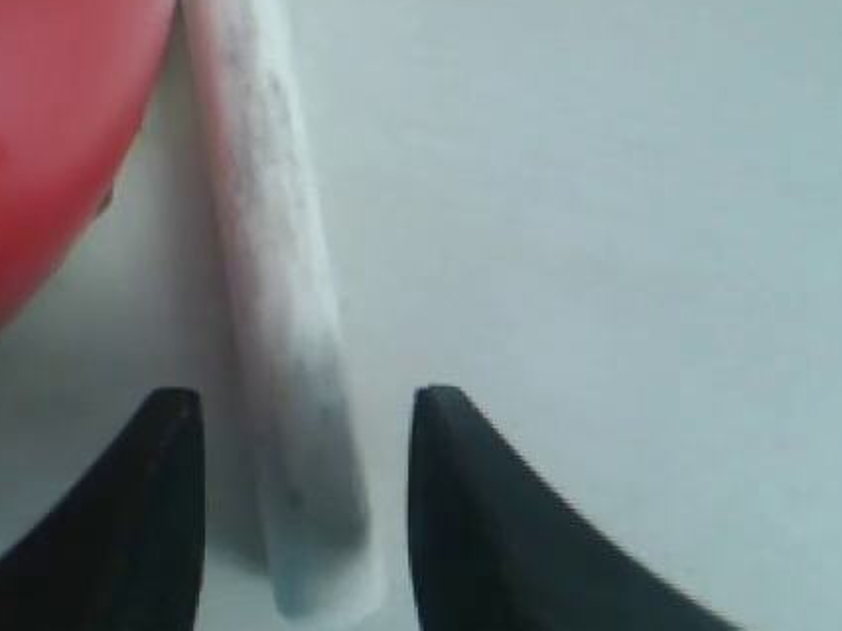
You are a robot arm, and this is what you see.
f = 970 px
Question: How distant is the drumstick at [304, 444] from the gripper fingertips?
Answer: 0.8 centimetres

